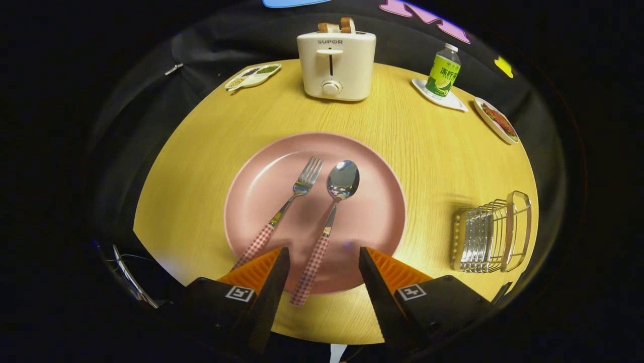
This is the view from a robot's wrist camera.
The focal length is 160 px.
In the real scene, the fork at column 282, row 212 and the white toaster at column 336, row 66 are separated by 0.248 m, point to point.
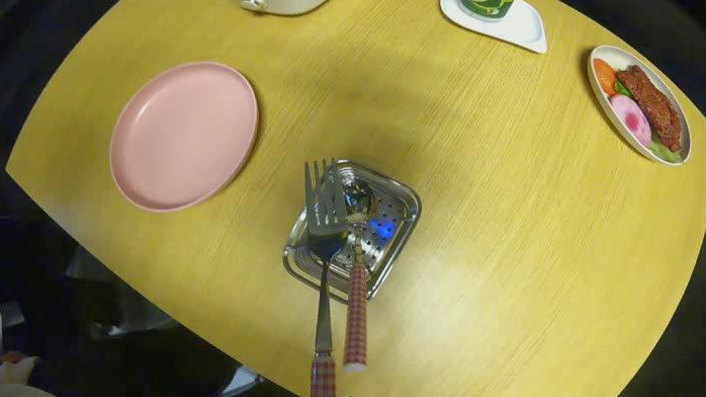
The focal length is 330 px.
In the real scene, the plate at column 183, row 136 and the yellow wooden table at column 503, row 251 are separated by 0.376 m, point to point.
